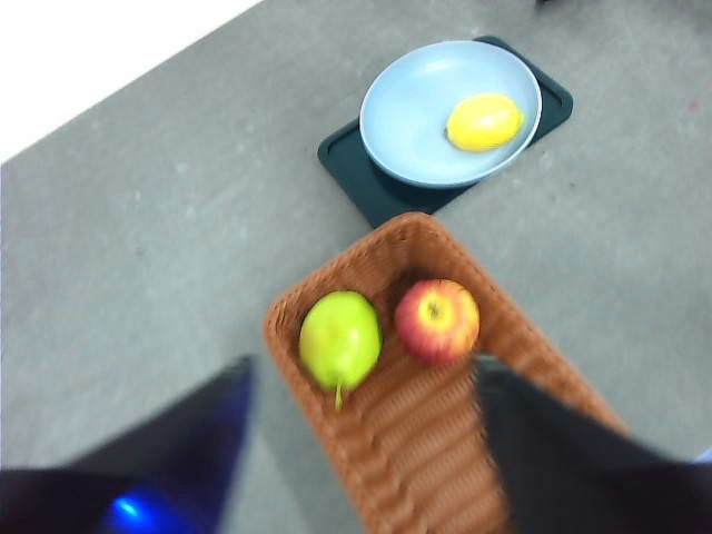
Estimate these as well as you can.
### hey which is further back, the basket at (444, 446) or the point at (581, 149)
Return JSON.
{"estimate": "point at (581, 149)"}

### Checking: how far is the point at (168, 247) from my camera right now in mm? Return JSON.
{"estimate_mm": 616}

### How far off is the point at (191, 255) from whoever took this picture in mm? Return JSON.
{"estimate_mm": 604}

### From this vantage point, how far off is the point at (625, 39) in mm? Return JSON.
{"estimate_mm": 613}

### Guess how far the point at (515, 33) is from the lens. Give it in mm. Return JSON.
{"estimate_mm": 652}

